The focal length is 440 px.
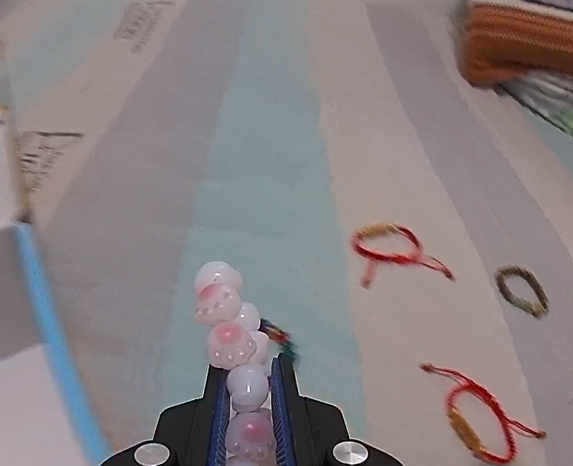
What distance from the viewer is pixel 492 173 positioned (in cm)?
58.3

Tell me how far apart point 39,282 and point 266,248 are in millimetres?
233

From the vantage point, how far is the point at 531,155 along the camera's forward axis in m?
0.658

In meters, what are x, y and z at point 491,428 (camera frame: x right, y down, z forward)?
(0.161, 0.145, 0.289)

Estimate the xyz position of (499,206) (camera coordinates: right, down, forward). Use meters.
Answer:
(0.273, -0.038, 0.520)

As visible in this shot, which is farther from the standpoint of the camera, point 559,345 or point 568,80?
point 568,80

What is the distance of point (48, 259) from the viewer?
0.364 m

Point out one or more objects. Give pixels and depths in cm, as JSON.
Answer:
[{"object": "gold tube", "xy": [466, 432], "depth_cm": 28.3}]

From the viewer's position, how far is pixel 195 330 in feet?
1.081

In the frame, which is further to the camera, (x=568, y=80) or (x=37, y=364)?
(x=568, y=80)

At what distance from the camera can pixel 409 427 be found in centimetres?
28.8

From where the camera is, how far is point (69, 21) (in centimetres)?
85.4

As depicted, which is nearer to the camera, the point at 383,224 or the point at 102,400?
the point at 102,400

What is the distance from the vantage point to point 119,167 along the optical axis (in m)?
0.491

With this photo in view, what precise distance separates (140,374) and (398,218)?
308 millimetres

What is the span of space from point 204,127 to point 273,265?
270 millimetres

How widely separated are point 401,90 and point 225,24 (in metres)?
0.416

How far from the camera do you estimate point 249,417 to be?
114 millimetres
